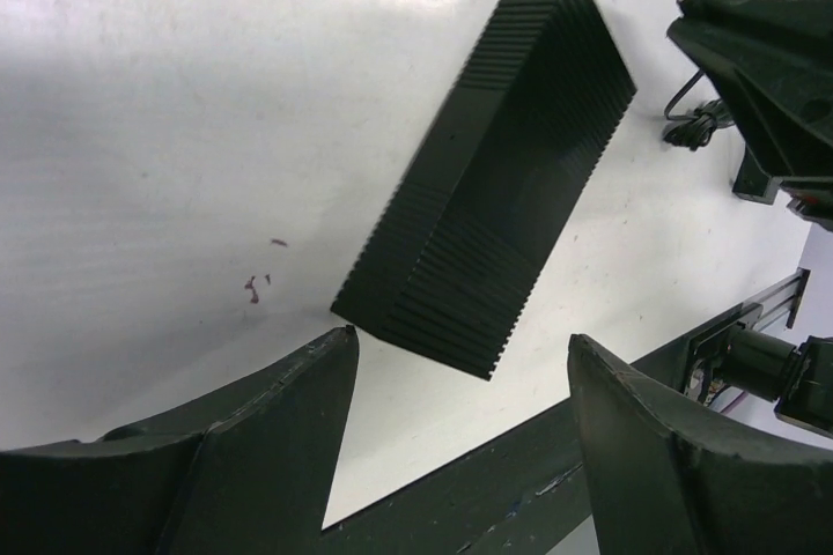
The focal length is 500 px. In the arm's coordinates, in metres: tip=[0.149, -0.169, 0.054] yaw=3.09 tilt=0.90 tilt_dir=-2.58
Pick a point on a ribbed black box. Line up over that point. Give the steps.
Ribbed black box: pixel (434, 294)
Spot straight below the gripper: (416, 318)
Gap right in the picture: about 0.008 m
Gap up in the picture: about 0.006 m
Picture right, in the arm's axes = (cos(yaw), sin(yaw)) = (cos(3.09), sin(3.09)) = (-0.999, 0.052)
Picture up, in the arm's axes = (-sin(yaw), cos(yaw)) = (-0.052, -0.999)
Move = gap right * picture right + gap up * picture up = 0.008 * (-0.999, 0.052) + 0.006 * (-0.052, -0.999) = (-0.008, -0.006) m
New position = tip + move = (0.149, -0.169) + (-0.008, -0.006) = (0.141, -0.175) m
Distance to move = sqrt((-0.008)^2 + (-0.006)^2) = 0.010 m
Lined up to begin with (within 0.02 m)? 0.010 < 0.02, so yes
